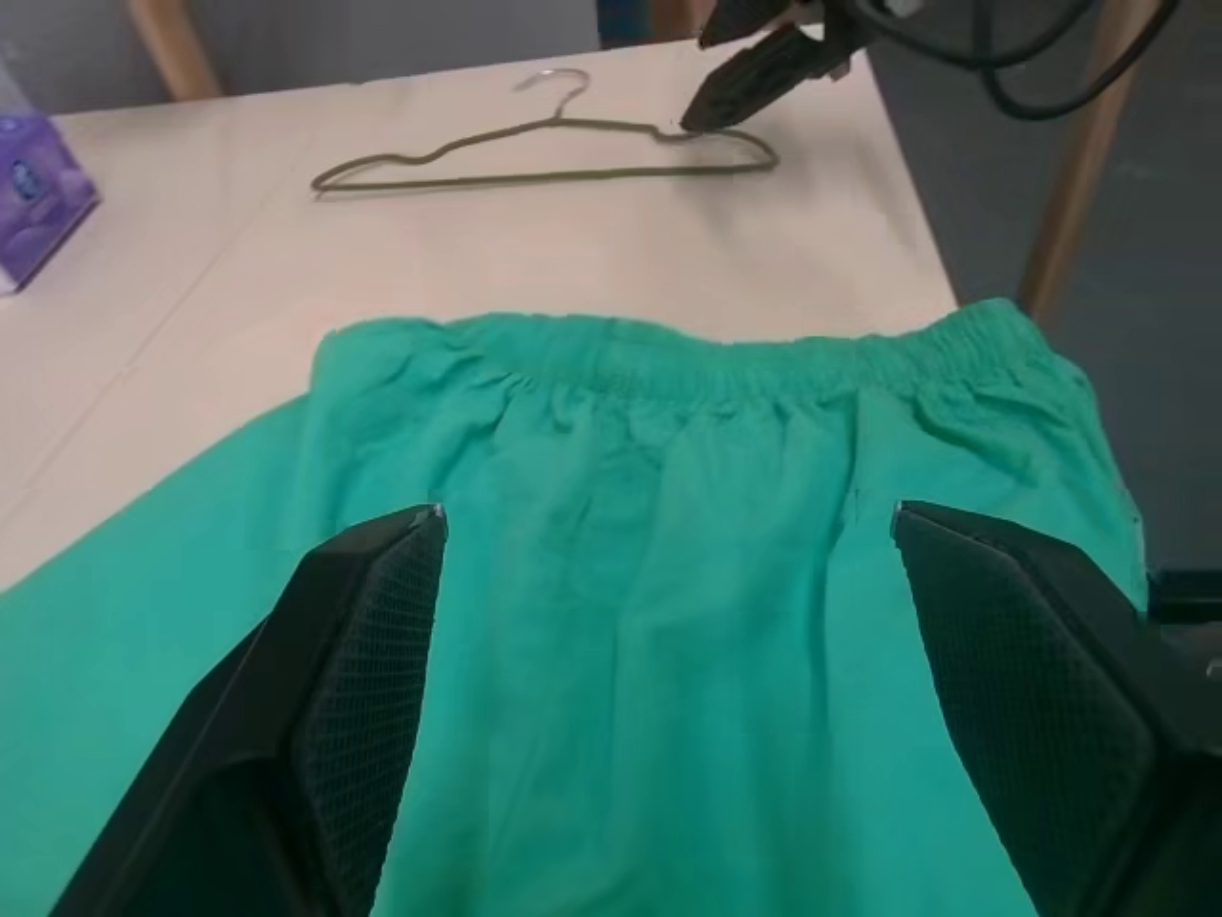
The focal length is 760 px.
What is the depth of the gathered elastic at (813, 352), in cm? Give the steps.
True size ≈ 19.4 cm
Edges: (492, 362), (1046, 345)
Size in the image = √((1046 − 492)² + (362 − 345)²) = 554 px
Distance from the camera = focal length × true size ÷ size in the image = 760 × 19.4 ÷ 554 = 26.6 cm
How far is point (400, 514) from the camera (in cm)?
9.7
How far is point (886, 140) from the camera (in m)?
0.406
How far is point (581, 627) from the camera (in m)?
0.208
